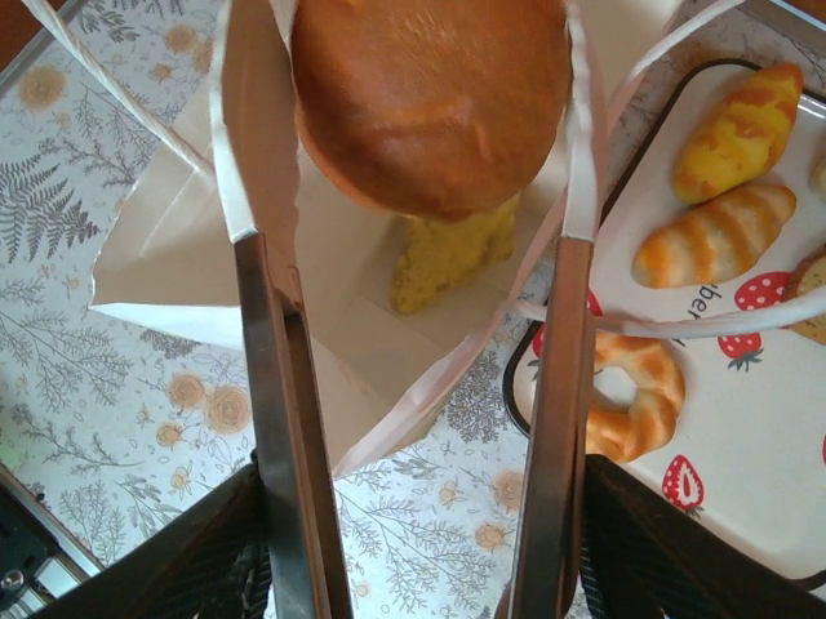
Should a person facing the camera turn right to look at the strawberry-print tray near (x=741, y=464)?
Answer: No.
Imagine arms parked at each side of the frame. Which arm, right or left, would need to stretch less to reach the strawberry-print tray near (x=741, y=464)?
Answer: Right.
